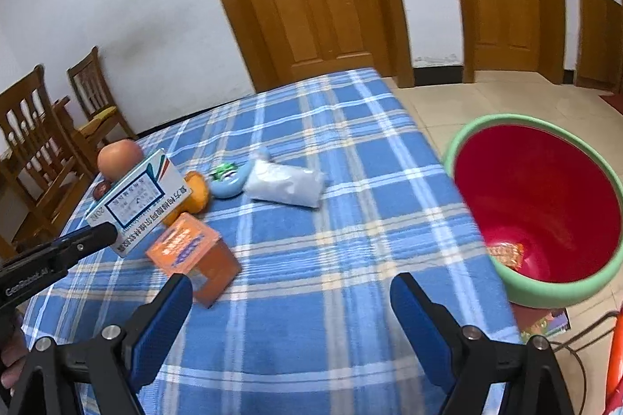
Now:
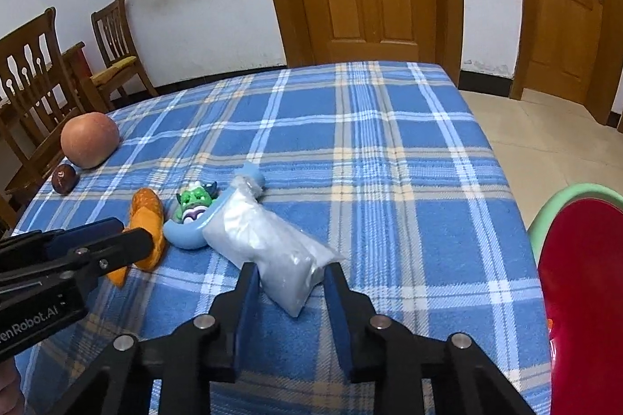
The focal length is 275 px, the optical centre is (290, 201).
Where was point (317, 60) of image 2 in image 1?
[283, 83]
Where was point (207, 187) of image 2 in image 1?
[230, 164]
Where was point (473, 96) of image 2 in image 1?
[429, 89]
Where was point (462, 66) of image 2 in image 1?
[414, 64]
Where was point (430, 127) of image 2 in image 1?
[362, 107]
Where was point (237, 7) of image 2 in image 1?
[204, 48]
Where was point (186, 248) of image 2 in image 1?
[227, 196]
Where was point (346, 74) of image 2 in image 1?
[304, 88]
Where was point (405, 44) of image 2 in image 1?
[359, 55]
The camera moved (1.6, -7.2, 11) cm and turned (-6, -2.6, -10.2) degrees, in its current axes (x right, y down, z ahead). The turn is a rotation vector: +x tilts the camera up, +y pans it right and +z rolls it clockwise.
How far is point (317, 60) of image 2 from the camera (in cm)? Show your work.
In image 1: (283, 83)
Lens distortion: too large to triangulate
Depth: about 159.8 cm
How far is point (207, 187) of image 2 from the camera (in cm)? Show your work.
In image 1: (230, 164)
Lens distortion: small
With the camera's turn undone = (230, 164) rotated by (6, 2.6, 10.2) degrees = (252, 126)
Disparity in y = 126 - 187 = -61 px
Pixels from centre = 126 - 201 = -75 px
Depth = (focal length * move down - pixels from centre * move ahead) / disparity = (275 * (-7.2) - (-75) * 11) / (-61) = (-1980 - (-825)) / (-61) = -1155 / (-61) = 18.9 cm
